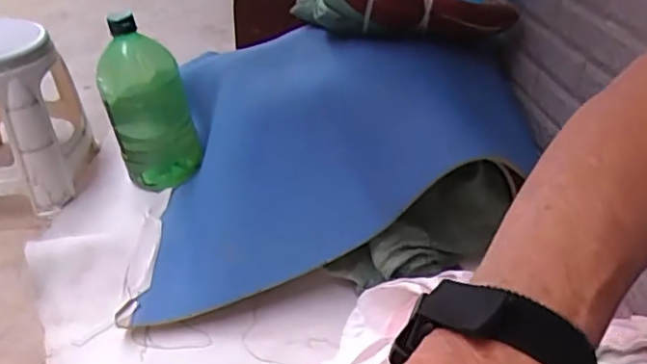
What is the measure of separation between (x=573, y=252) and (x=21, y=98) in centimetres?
108.9

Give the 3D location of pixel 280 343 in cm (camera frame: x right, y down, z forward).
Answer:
(-6.6, 24.4, 90.1)

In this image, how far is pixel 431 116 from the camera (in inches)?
49.42

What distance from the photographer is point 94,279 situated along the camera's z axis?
3.189 ft

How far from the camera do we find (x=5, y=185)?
1.10 meters

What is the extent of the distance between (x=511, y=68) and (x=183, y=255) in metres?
0.76

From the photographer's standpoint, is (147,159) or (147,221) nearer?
(147,221)

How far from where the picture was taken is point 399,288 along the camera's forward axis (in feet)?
2.60

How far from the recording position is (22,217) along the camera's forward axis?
1161 mm

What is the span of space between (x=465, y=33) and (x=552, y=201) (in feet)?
3.14

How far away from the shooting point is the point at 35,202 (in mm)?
1146

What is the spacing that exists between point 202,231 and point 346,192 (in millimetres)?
338

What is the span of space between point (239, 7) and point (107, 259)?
0.78 metres

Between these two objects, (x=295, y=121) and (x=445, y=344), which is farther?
(x=295, y=121)

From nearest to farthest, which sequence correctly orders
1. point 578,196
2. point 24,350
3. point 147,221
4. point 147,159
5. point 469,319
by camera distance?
point 469,319 < point 578,196 < point 24,350 < point 147,221 < point 147,159

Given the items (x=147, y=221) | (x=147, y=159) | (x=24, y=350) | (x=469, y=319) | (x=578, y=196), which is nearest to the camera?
(x=469, y=319)

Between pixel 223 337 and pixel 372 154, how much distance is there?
1.816 feet

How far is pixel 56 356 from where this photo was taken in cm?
86.5

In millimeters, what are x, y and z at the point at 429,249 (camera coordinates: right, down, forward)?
(165, 106, 941)

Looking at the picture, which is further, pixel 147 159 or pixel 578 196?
pixel 147 159

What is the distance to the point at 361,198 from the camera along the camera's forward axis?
1.37 metres

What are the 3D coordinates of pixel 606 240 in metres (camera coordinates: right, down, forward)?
(0.110, 0.023, 0.238)

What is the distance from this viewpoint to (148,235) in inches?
41.34
